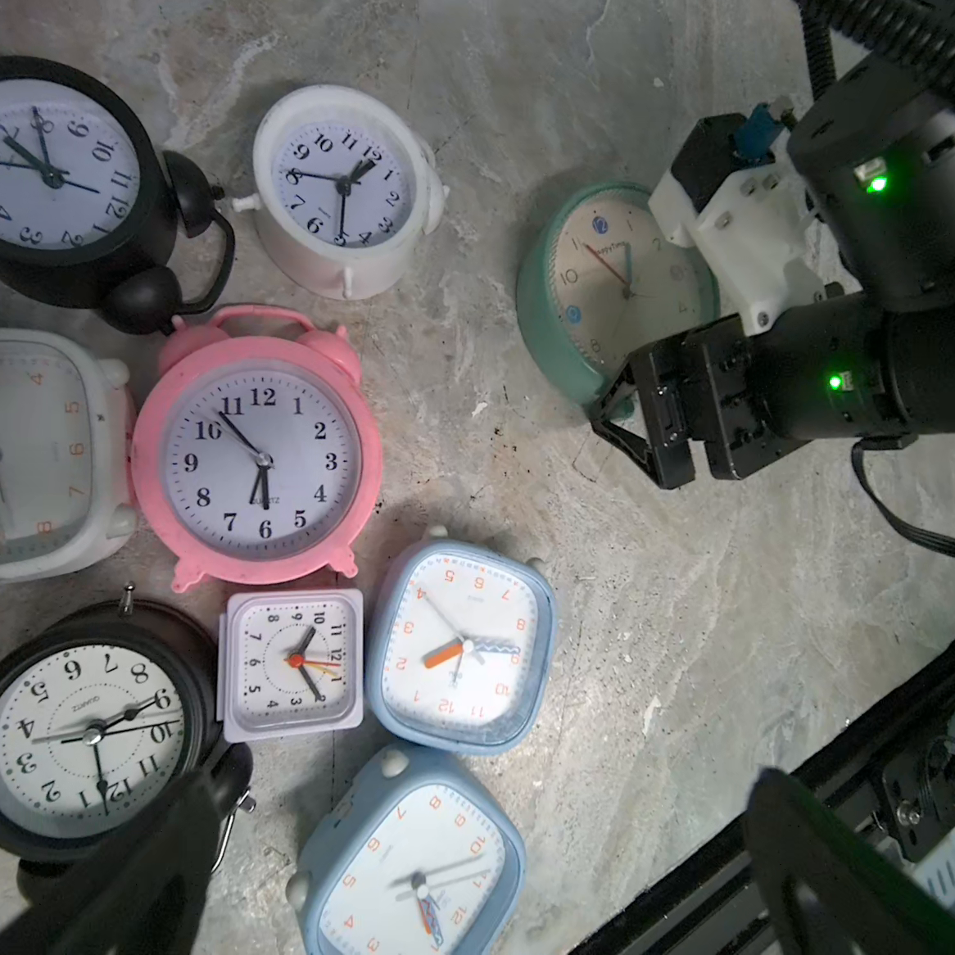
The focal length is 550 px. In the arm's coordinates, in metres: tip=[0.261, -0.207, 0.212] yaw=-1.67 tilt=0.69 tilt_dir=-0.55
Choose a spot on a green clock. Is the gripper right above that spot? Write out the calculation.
Green clock: pixel (591, 288)
Where the gripper would land: (356, 643)
Error right in the picture ≈ 0.129 m
Error up in the picture ≈ 0.182 m
Picture right, in the arm's axes = (cos(yaw), sin(yaw)) = (cos(-1.67), sin(-1.67)) = (-0.099, -0.995)
Picture up, in the arm's axes = (-sin(yaw), cos(yaw)) = (0.995, -0.099)
Move = error right · picture right + error up · picture up = 0.129 · (-0.099, -0.995) + 0.182 · (0.995, -0.099) = (0.168, -0.146) m
Goal = tip + move = (0.261, -0.207) + (0.168, -0.146) = (0.429, -0.353) m
Length of the move = √(0.168² + (-0.146)²) = 0.223 m
Lined up (within 0.02 m)? 0.223 ≥ 0.02, so no
